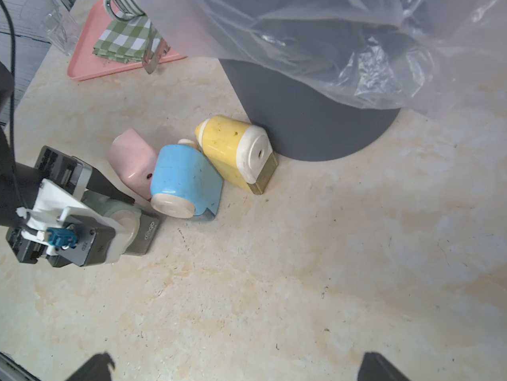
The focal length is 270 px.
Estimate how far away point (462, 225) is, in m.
0.25
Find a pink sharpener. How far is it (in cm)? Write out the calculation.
Position in the image: (133, 157)
Opposite edges: (121, 180), (153, 148)
Apparent size = sqrt((153 - 121)^2 + (180 - 148)^2) = 45 px
Actual size ≈ 5.3 cm
Depth = focal length * actual size / apparent size = 270 * 5.3 / 45 = 31.8 cm
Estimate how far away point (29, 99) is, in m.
0.58
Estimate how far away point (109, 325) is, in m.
0.34
